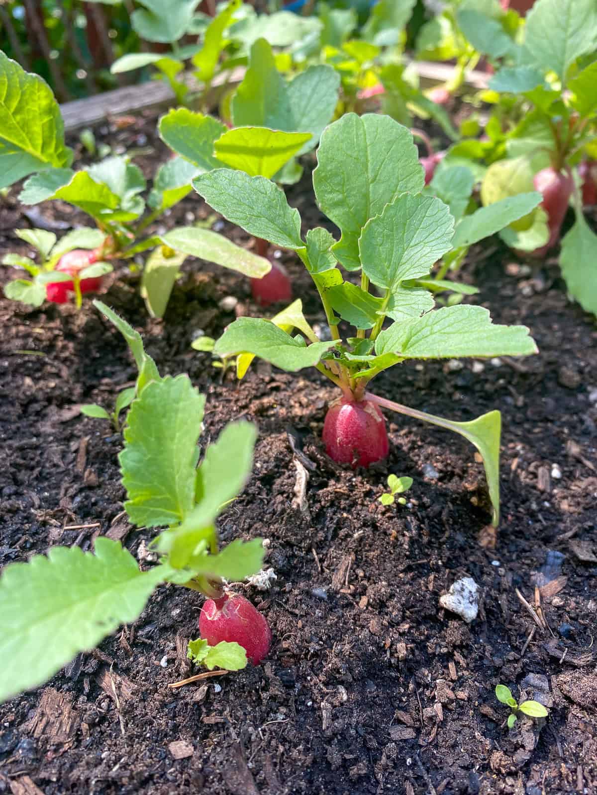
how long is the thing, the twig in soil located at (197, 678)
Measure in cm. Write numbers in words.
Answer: two centimetres
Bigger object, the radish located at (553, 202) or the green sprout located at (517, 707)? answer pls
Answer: the radish
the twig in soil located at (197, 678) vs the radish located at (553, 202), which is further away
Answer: the radish
